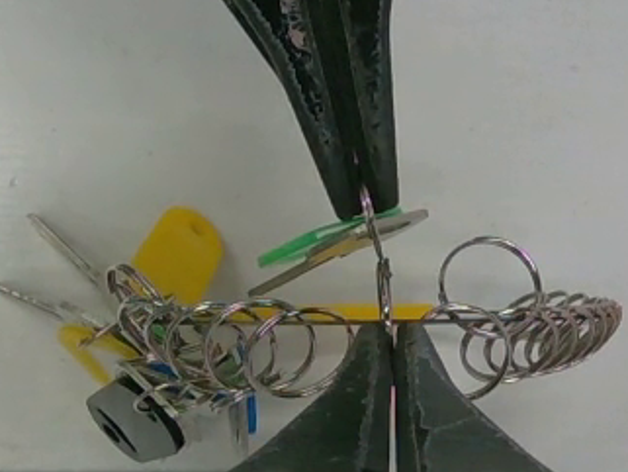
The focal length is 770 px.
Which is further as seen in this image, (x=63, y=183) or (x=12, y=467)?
(x=63, y=183)

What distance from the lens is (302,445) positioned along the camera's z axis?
86 mm

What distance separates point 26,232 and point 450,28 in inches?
6.68

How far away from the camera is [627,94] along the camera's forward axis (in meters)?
0.318

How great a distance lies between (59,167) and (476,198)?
0.143m

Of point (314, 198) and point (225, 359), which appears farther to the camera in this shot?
point (314, 198)

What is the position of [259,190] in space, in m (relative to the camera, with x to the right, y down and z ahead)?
(-0.017, -0.015, 0.254)

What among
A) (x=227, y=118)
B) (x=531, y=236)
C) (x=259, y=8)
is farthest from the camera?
(x=531, y=236)

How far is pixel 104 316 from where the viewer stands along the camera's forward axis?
23.1cm

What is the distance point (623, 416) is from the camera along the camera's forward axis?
282mm

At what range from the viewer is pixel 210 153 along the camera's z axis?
25.2 centimetres

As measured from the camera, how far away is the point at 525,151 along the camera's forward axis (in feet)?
0.963

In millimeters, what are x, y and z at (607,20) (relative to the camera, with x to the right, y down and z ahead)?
(129, -95, 324)

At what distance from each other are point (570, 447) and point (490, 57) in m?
0.153

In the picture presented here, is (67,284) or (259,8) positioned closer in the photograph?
(259,8)

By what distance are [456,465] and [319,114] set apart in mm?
62

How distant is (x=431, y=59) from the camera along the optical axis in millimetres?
288

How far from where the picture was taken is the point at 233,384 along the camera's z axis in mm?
153

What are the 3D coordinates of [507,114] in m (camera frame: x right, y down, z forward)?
(0.076, -0.048, 0.294)

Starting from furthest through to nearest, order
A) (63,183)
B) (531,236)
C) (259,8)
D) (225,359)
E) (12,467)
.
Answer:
(531,236) > (63,183) > (12,467) > (225,359) > (259,8)

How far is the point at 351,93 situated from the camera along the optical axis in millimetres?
119

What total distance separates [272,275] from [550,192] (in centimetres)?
11.9

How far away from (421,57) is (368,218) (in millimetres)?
165
